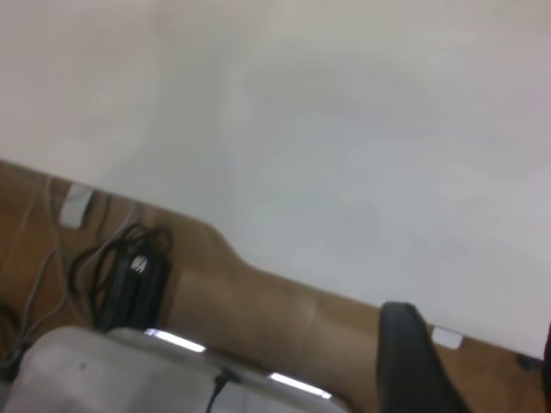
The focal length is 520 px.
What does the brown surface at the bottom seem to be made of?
It looks like wood.

Tell me the distance from the camera to the surface at (521, 34). (in metres)
0.430m

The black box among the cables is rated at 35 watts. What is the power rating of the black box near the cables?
It is rated at 35 watts.

Give me the range from the camera to the surface at (312, 101). (in metres)
0.453m

For this image, determine the depth of the surface at (52, 370). (in metres)
0.792m

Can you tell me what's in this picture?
A large white surface with a curved notch in its edge fills the upper part, with a brown surface, tangled cables, a black box and a pale grey object below it, and a dark gripper finger at the lower right.

How far does the table @ (344, 146) lie from the point of view of this shot (metres)?
0.440m

